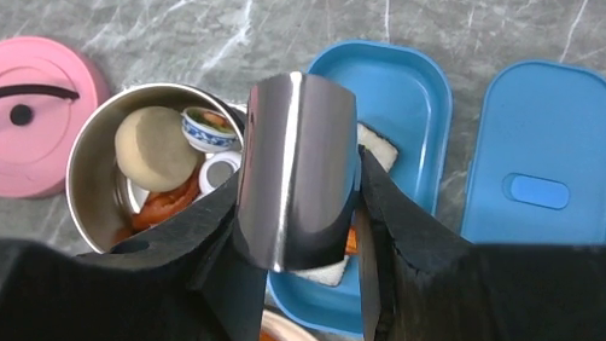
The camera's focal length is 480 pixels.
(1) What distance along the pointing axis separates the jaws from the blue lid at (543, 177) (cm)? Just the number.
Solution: 9.5
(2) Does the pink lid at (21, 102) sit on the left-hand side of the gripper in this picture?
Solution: Yes
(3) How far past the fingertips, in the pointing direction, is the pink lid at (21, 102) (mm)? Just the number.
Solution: 145
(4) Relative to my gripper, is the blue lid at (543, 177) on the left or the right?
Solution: right
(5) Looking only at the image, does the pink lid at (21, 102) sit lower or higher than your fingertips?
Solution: Higher
